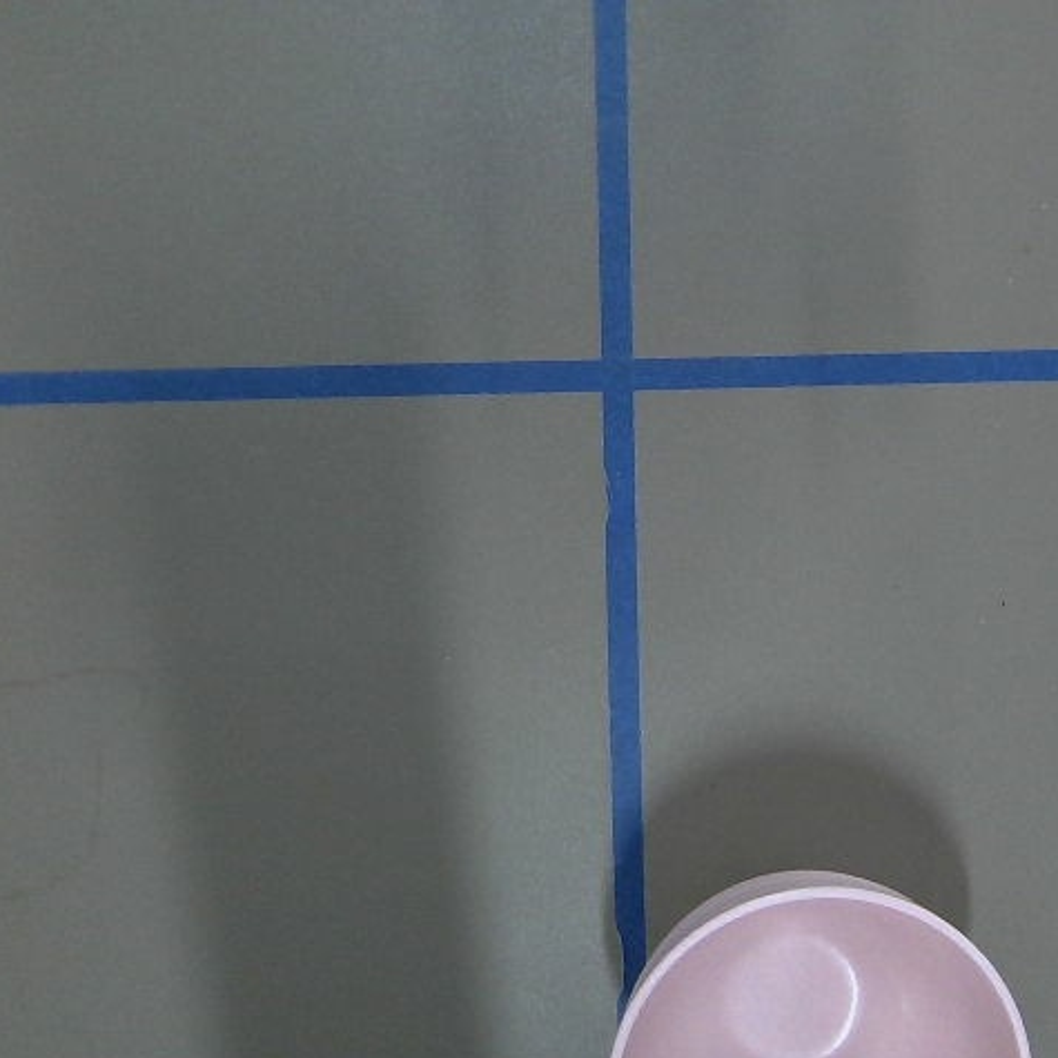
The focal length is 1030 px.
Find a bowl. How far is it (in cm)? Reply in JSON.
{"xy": [823, 970], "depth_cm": 33.9}
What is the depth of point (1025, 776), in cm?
34.6
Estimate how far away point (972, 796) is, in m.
0.34
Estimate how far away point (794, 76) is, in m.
0.33
